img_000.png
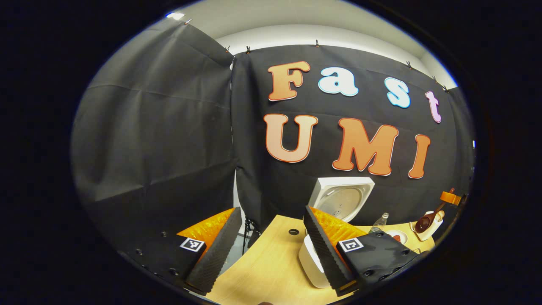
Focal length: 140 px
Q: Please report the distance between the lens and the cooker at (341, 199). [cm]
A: 37.5
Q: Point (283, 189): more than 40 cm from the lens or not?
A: Yes
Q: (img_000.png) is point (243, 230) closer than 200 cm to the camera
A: Yes
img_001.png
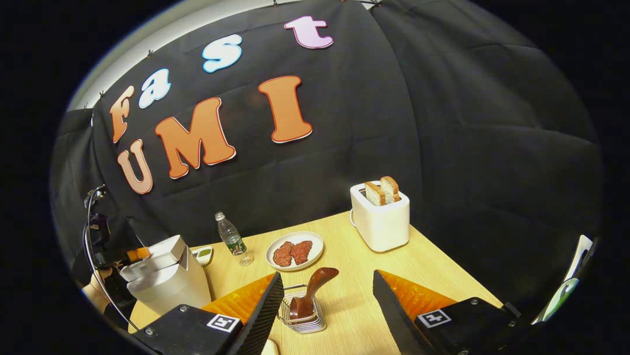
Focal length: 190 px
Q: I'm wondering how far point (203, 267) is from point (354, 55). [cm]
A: 118.3
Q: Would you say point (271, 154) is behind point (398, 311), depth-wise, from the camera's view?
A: Yes
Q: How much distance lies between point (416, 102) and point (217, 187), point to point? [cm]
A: 96.5
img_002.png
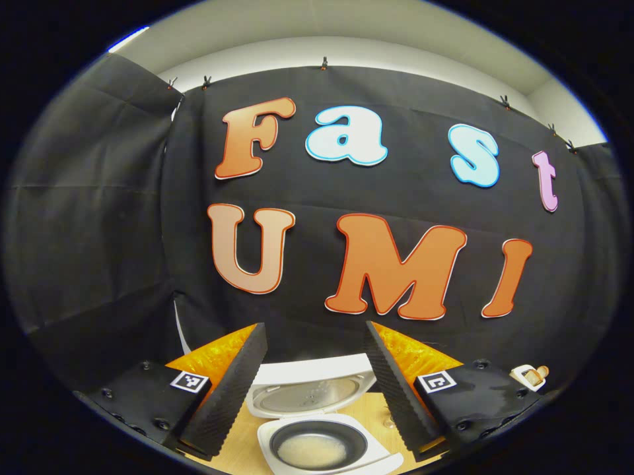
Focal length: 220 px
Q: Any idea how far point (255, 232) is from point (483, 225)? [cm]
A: 68.4
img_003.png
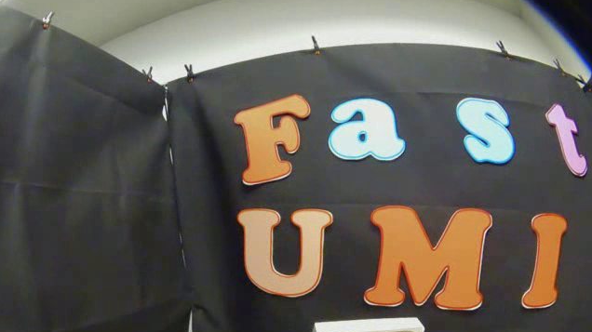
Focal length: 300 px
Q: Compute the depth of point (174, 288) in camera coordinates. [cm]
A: 87.7
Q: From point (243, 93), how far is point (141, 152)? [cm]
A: 46.3
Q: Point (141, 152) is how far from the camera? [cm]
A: 94.9
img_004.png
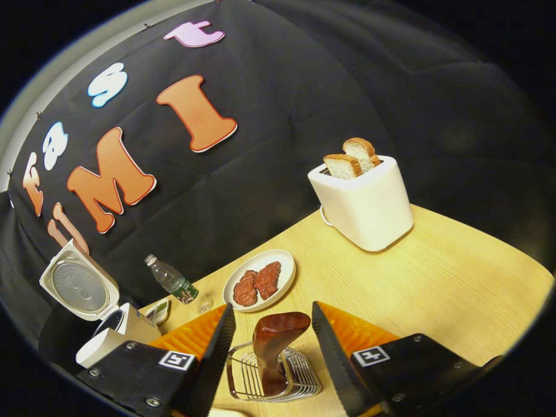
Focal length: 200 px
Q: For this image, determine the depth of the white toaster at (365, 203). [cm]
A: 28.5
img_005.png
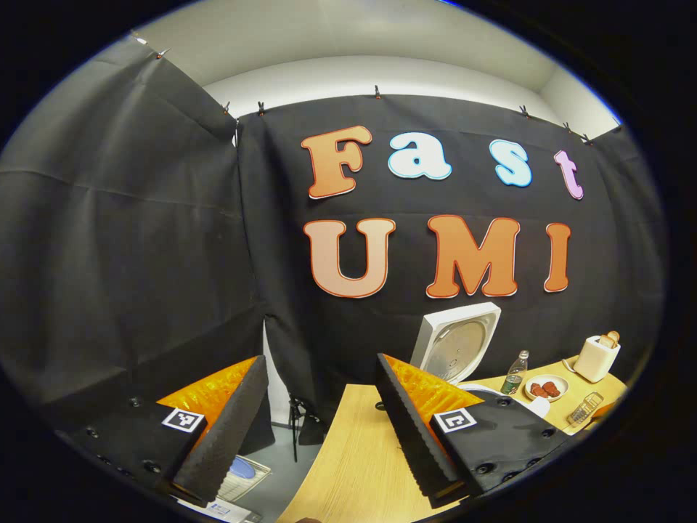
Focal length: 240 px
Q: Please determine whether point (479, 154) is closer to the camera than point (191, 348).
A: No
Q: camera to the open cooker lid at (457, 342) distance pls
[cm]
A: 44.1
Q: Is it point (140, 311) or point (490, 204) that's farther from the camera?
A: point (490, 204)
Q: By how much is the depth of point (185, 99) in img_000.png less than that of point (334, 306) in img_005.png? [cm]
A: 37.7
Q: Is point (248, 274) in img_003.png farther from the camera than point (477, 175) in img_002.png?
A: Yes
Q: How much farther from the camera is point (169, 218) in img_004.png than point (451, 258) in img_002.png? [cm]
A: 10.2
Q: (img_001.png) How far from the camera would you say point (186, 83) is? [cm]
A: 57.8
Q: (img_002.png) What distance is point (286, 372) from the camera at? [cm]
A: 24.0
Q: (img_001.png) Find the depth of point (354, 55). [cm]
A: 64.1
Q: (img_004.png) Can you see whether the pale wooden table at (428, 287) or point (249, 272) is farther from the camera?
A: point (249, 272)
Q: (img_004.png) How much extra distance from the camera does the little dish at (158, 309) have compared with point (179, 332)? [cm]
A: 46.8
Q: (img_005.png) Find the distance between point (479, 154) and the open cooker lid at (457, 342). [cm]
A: 76.5
